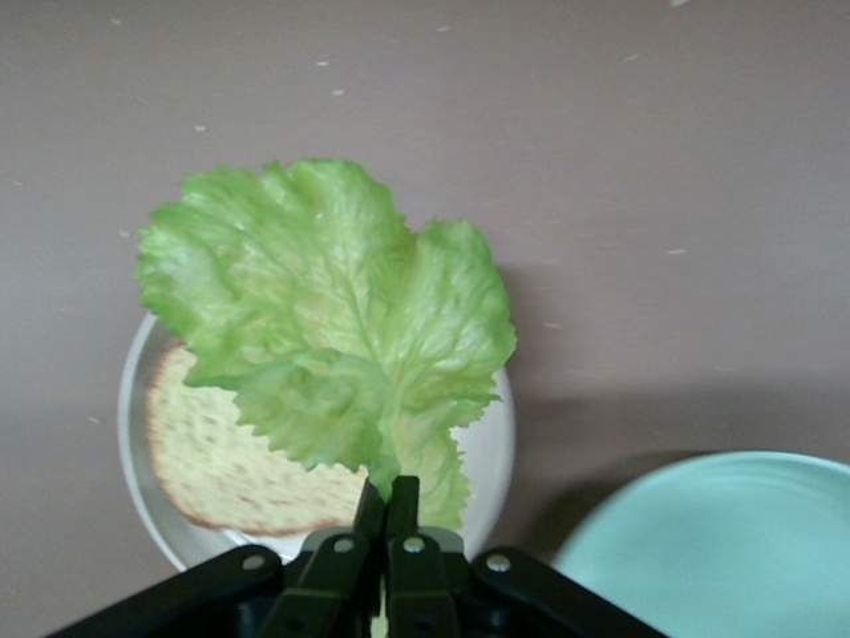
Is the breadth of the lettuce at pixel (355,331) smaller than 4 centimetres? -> No.
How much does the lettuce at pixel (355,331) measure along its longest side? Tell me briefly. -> I'd put the lettuce at pixel (355,331) at 10.7 centimetres.
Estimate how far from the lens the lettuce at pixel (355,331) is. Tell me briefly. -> The depth is 14.1 centimetres.
